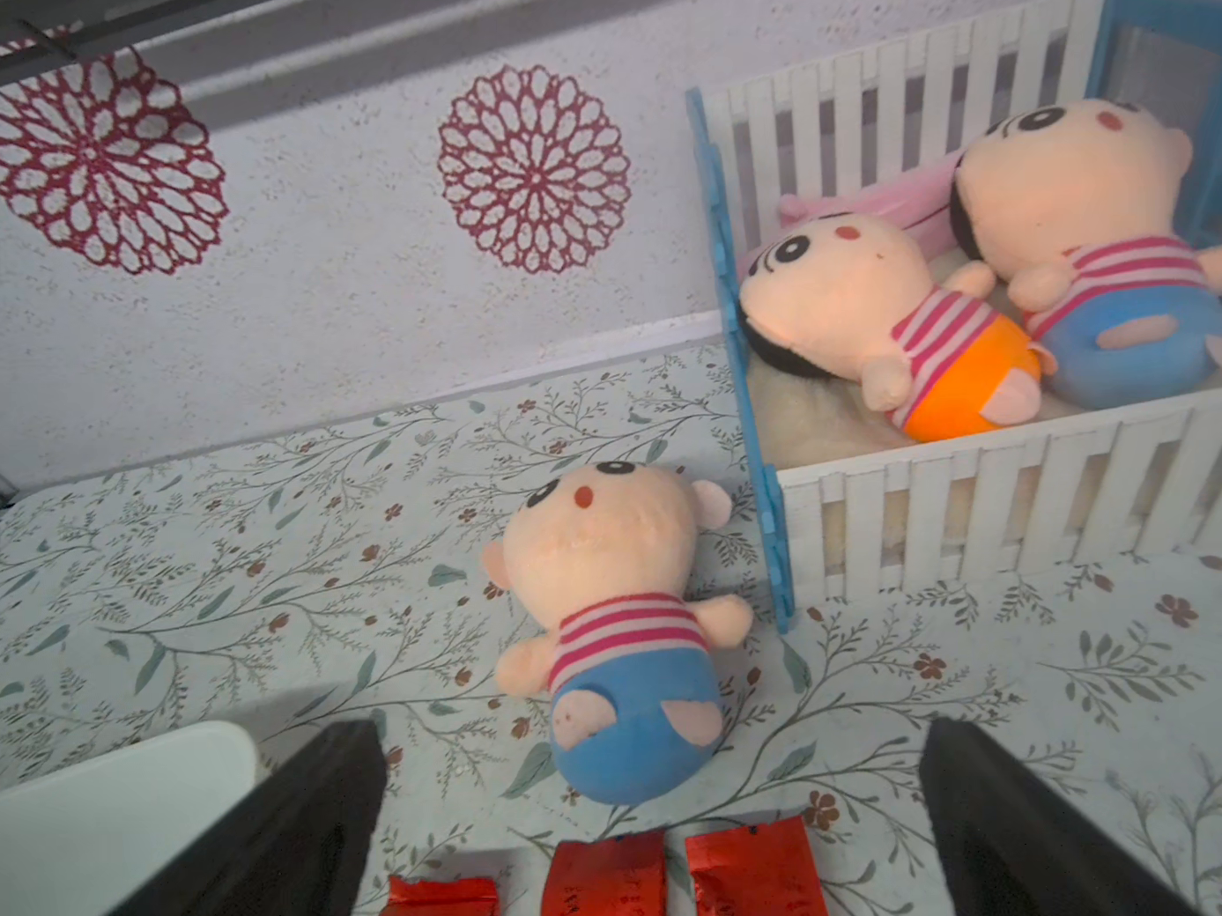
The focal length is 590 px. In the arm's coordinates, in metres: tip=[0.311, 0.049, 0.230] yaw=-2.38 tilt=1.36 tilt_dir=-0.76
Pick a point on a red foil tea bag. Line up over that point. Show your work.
Red foil tea bag: at (755, 870)
Where the gripper would land: below the picture
Gap right in the picture ≈ -0.002 m
Gap up in the picture ≈ 0.045 m
Picture right, in the arm's axes = (cos(yaw), sin(yaw)) = (cos(-2.38), sin(-2.38)) = (-0.724, -0.690)
Picture up, in the arm's axes = (-sin(yaw), cos(yaw)) = (0.690, -0.724)
Move = gap right × picture right + gap up × picture up = -0.002 × (-0.724, -0.690) + 0.045 × (0.690, -0.724) = (0.032, -0.031) m
New position = tip + move = (0.311, 0.049) + (0.032, -0.031) = (0.343, 0.018) m
Distance to move = √(0.032² + (-0.031)²) = 0.045 m
Lined up before moving (within 0.02 m)? 0.045 ≥ 0.02, so no
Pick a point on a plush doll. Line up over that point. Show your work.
Plush doll: at (590, 558)
Where the gripper would land: below the picture
Gap right in the picture ≈ -0.064 m
Gap up in the picture ≈ 0.155 m
Picture right, in the arm's axes = (cos(yaw), sin(yaw)) = (cos(-2.38), sin(-2.38)) = (-0.724, -0.690)
Picture up, in the arm's axes = (-sin(yaw), cos(yaw)) = (0.690, -0.724)
Move = gap right × picture right + gap up × picture up = -0.064 × (-0.724, -0.690) + 0.155 × (0.690, -0.724) = (0.153, -0.068) m
New position = tip + move = (0.311, 0.049) + (0.153, -0.068) = (0.464, -0.019) m
Distance to move = √(0.153² + (-0.068)²) = 0.167 m
Lined up before moving (within 0.02 m)? 0.167 ≥ 0.02, so no
